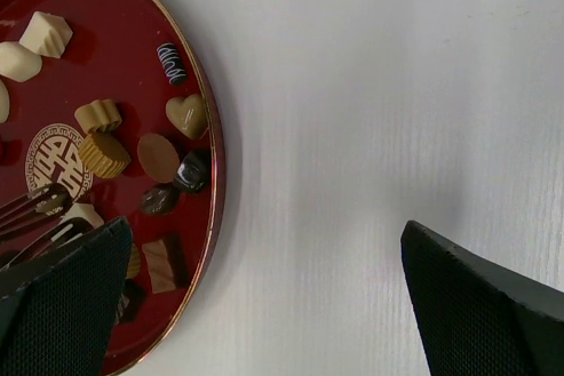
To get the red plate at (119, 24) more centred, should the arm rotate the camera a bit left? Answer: yes
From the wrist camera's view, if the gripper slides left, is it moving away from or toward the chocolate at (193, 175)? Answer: toward
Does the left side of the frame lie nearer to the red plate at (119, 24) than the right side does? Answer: yes
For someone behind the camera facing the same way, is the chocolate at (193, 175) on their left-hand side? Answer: yes
